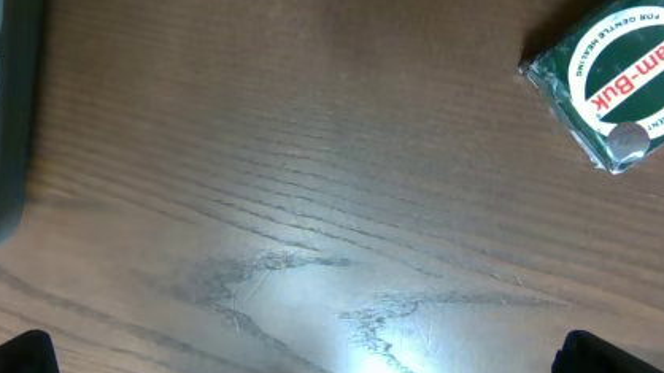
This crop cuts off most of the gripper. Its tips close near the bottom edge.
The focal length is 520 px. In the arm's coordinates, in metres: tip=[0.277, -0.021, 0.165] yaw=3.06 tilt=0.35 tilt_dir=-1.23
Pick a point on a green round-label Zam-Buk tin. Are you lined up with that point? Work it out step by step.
Green round-label Zam-Buk tin: pixel (640, 70)
Spot straight below the gripper: (349, 198)
Gap right in the image ≈ 0.123 m
Gap up in the image ≈ 0.064 m
Image right, in the arm's axes = (cos(yaw), sin(yaw)) = (cos(3.06), sin(3.06)) = (-0.997, 0.082)
Image up, in the arm's axes = (-sin(yaw), cos(yaw)) = (-0.082, -0.997)
Move = gap right × image right + gap up × image up = 0.123 × (-0.997, 0.082) + 0.064 × (-0.082, -0.997) = (-0.128, -0.054) m
New position = tip + move = (0.277, -0.021) + (-0.128, -0.054) = (0.149, -0.075) m
Length of the move = √((-0.128)² + (-0.054)²) = 0.139 m
Lined up (within 0.02 m)? 0.139 ≥ 0.02, so no
